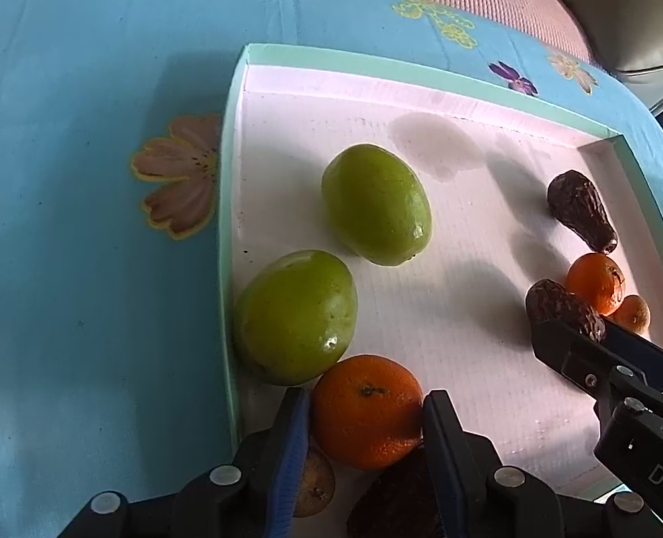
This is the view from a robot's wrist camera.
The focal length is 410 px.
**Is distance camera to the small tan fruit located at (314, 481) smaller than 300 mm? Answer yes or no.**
Yes.

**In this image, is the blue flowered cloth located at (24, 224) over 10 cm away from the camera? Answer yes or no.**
Yes.

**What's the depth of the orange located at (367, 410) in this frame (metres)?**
Approximately 0.113 m.

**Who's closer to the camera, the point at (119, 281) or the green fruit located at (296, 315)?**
The green fruit located at (296, 315).

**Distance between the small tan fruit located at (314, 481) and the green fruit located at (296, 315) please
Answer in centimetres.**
Approximately 5.2 cm.

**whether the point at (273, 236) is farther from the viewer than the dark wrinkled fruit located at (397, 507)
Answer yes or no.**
Yes.

